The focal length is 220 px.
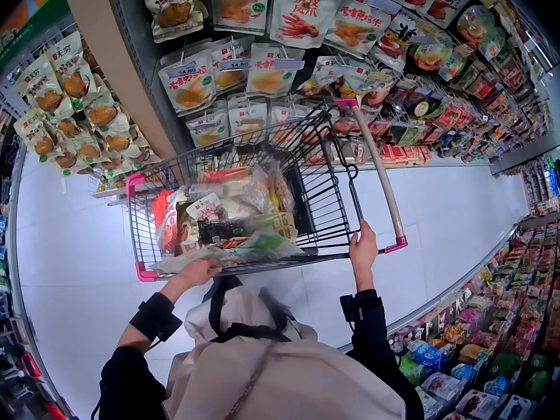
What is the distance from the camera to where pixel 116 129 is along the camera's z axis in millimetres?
445

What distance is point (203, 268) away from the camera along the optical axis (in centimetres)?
46.7

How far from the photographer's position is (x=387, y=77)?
1.970ft

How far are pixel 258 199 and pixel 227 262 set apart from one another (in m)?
0.27

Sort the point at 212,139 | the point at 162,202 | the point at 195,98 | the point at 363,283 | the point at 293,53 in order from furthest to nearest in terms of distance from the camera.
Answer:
the point at 212,139
the point at 162,202
the point at 195,98
the point at 293,53
the point at 363,283

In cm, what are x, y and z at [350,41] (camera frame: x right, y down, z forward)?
(22.3, -51.9, 48.8)

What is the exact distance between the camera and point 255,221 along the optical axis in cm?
74.3

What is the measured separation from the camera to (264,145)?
1319 millimetres

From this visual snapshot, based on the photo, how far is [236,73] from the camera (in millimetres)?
676

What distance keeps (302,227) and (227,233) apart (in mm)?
282

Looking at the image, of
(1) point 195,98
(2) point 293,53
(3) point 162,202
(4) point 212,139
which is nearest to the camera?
(2) point 293,53

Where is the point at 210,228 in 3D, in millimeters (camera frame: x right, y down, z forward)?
(-244, 65, 726)

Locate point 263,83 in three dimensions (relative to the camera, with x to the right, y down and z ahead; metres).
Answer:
(-0.058, -0.466, 0.697)

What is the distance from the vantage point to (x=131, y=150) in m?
0.54

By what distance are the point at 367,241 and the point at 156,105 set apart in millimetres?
687

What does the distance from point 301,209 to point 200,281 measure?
46.4 centimetres

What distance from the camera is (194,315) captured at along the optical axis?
46.2 cm

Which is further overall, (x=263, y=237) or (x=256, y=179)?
(x=256, y=179)

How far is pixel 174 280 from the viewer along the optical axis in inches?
15.95

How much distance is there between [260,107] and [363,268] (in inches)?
28.56

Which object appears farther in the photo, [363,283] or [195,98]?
[195,98]

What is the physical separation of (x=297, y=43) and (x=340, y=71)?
203 millimetres
